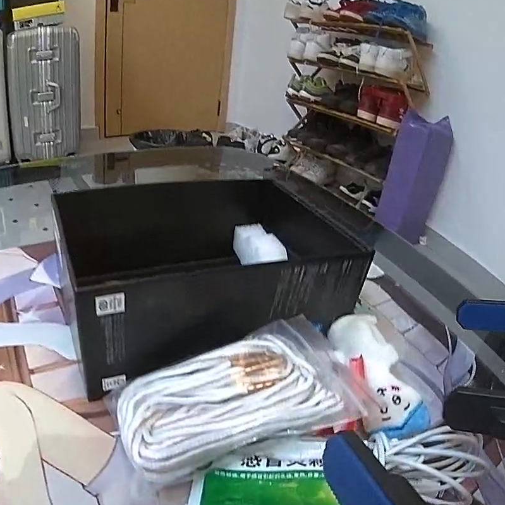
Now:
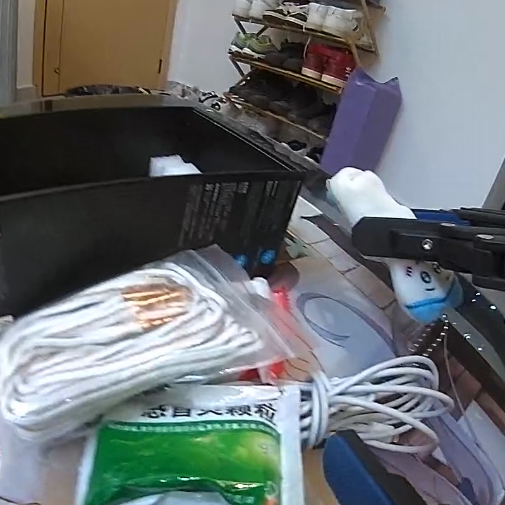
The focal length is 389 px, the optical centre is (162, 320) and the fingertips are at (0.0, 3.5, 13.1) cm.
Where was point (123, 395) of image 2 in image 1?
[233, 447]
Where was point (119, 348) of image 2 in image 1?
[230, 408]
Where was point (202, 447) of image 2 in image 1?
[289, 491]
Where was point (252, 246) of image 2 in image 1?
[329, 314]
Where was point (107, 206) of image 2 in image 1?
[217, 287]
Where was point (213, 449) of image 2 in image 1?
[299, 493]
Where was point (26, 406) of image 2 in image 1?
[155, 453]
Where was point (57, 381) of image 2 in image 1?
[180, 434]
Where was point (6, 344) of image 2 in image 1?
[130, 400]
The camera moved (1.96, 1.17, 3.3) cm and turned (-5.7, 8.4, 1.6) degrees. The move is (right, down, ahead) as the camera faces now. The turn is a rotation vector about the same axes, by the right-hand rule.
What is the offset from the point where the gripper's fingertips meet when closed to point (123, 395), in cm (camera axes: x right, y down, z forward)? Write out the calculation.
Same point in image 1: (233, 447)
Lens distortion: too large to triangulate
Estimated depth ≈ 13.2 cm
Right of the camera = (x − centre x) × depth / focal length = (123 − 162) × 13.2 / 389 = -1.3 cm
Down from the camera = (y − centre y) × depth / focal length = (395 − 320) × 13.2 / 389 = 2.5 cm
From the fingertips = (right, down, depth) − fingertips = (-1.3, 2.5, 13.2) − (0.0, 3.5, 13.1) = (-1.3, -1.0, 0.1) cm
Would closing now pinch that exact spot? yes
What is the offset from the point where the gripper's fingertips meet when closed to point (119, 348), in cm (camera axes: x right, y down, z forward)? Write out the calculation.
Same point in image 1: (230, 408)
Lens distortion: small
With the camera's turn undone = (230, 408) rotated by (5.7, -8.4, -1.6) degrees = (173, 366)
Disparity in x = 173 − 119 = 54 px
Pixels from centre = 173 − 162 = 11 px
Depth = (focal length × move right − pixels from centre × move ahead) / disparity = (389 × 1.96 − 11 × 3.3) / 54 = (762.44 − 36.3) / 54 = 726.14 / 54 = 13.4 cm
Right of the camera = (x − centre x) × depth / focal length = (119 − 162) × 13.4 / 389 = -1.5 cm
Down from the camera = (y − centre y) × depth / focal length = (348 − 320) × 13.4 / 389 = 1.0 cm
From the fingertips = (right, down, depth) − fingertips = (-1.5, 1.0, 13.4) − (0.0, 3.5, 13.1) = (-1.5, -2.5, 0.3) cm
Would closing now pinch that exact spot? no
